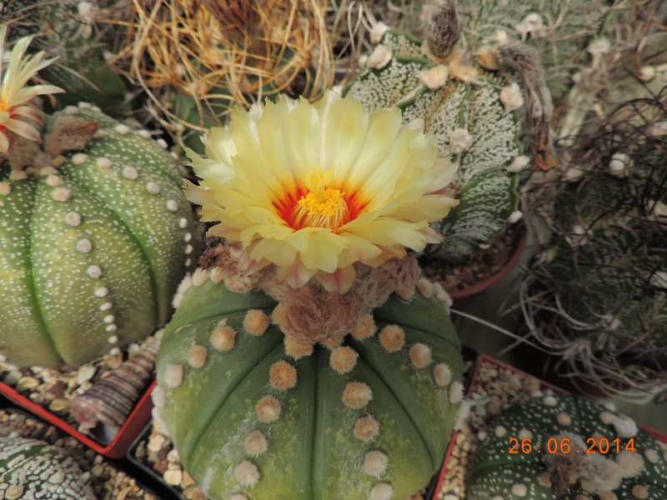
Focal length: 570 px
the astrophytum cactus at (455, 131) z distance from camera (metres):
0.155
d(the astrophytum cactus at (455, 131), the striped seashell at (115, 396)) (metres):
0.122
